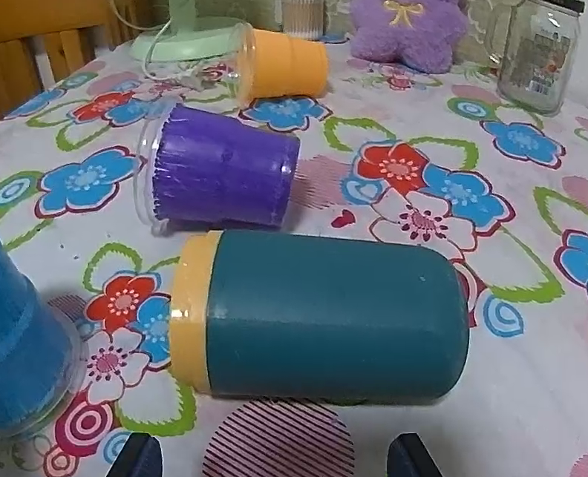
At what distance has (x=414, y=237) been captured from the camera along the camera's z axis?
265mm

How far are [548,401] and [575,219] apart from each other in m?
0.169

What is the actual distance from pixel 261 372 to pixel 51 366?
9.3 cm

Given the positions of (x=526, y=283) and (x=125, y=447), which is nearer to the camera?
(x=125, y=447)

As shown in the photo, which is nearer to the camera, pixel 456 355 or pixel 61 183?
pixel 456 355

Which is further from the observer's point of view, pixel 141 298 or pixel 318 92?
pixel 318 92

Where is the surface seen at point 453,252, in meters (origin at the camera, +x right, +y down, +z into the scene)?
(0.092, 0.006, 0.253)

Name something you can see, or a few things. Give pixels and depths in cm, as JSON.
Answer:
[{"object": "purple cup", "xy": [221, 175], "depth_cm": 23.2}, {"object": "orange cup", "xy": [281, 63], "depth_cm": 37.7}]

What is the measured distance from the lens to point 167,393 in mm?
182

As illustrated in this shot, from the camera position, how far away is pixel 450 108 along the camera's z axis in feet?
1.383

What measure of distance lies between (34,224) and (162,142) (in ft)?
0.425

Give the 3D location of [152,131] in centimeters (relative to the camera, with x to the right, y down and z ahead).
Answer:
(-7.1, -5.7, 22.4)

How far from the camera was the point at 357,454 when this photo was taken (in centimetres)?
16.2

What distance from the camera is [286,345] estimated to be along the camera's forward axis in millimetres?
151

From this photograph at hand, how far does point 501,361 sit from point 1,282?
0.218m

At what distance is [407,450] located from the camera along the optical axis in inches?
3.87

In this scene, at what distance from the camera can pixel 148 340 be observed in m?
0.205

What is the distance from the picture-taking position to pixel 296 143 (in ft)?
0.803
